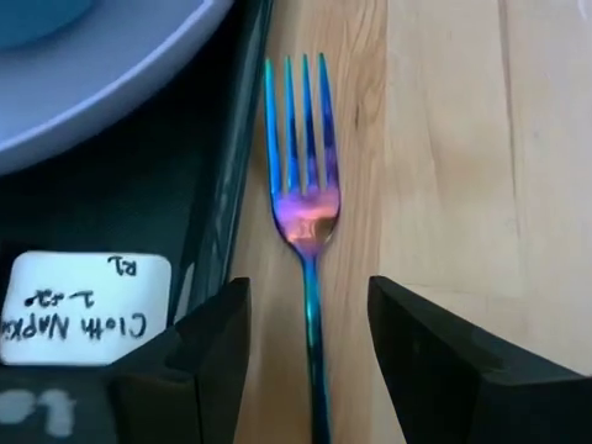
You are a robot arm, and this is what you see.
**Give me the depth of the white label at pixel (x=84, y=326). No need to be exact.**
roughly 11 cm

**Give me the depth of the iridescent fork at pixel (x=308, y=234). No need to be exact.**
roughly 13 cm

**Give me the depth of the spot at (x=254, y=52). No need to be exact.**
roughly 15 cm

**Give me the depth of the spot at (x=86, y=193). No need to be exact.**
roughly 14 cm

**Give me the depth of the spot at (x=112, y=201). No need to be exact.**
roughly 14 cm

**Give me the depth of the spot at (x=11, y=83). No need to be exact.**
roughly 16 cm

**How long would a straight line from the spot at (x=8, y=178) to the spot at (x=146, y=160) be? No need to be exact.**
roughly 5 cm

**i need the depth for the spot at (x=146, y=160)
No need to be exact.**
roughly 15 cm

